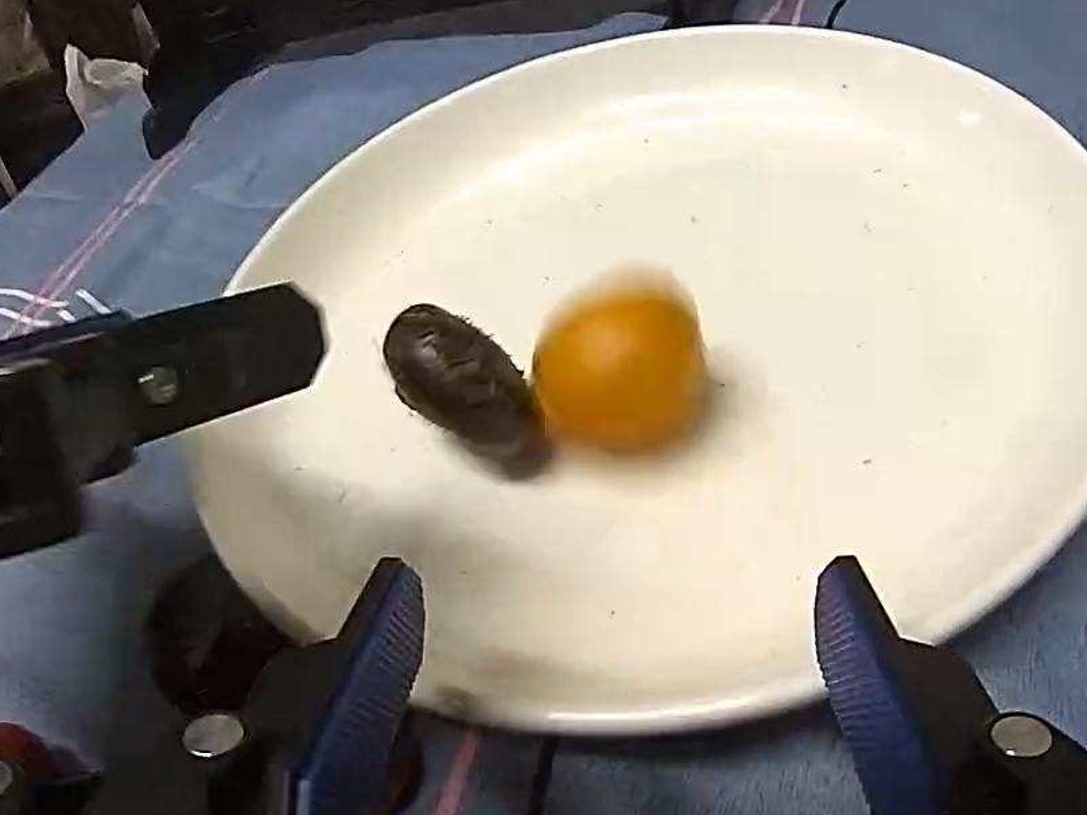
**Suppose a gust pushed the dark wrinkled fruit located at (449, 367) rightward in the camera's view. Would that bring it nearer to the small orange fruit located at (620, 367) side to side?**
yes

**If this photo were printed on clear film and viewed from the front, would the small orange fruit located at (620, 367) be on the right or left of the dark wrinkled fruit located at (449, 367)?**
right

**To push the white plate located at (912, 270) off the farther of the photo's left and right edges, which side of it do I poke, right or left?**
right

